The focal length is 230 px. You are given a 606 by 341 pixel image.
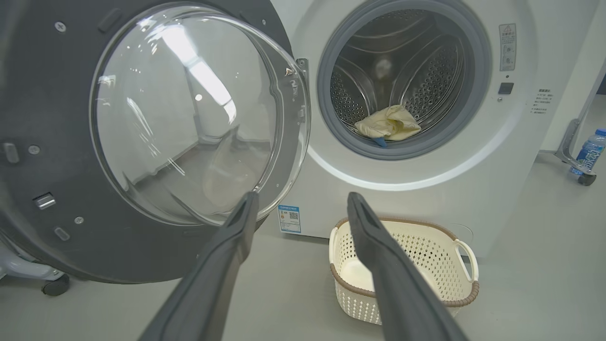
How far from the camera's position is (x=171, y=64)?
25.4cm

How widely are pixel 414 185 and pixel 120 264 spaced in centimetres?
57.9

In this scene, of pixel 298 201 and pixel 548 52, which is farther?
pixel 298 201

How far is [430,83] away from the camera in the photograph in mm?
773

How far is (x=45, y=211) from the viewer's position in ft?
0.65

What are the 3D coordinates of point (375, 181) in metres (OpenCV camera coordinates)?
(0.187, 0.046, 0.599)

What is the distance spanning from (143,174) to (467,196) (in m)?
0.64

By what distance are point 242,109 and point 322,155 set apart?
294mm

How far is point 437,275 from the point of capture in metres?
0.58

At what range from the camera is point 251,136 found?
15.02 inches

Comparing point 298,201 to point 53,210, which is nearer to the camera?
point 53,210

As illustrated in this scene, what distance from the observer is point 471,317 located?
1.674 feet

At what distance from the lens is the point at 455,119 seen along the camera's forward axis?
48.5 centimetres

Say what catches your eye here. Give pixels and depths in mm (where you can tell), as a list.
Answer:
- water bottle [587, 151]
- washing machine door [189, 114]: 281 mm
- basket [440, 250]: 571 mm

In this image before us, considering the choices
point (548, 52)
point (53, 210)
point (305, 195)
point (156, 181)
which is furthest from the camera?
point (305, 195)

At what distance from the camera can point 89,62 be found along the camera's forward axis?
20.4 cm

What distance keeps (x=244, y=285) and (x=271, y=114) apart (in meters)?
0.47

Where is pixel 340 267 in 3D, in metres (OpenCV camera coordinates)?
(0.102, 0.285, 0.628)
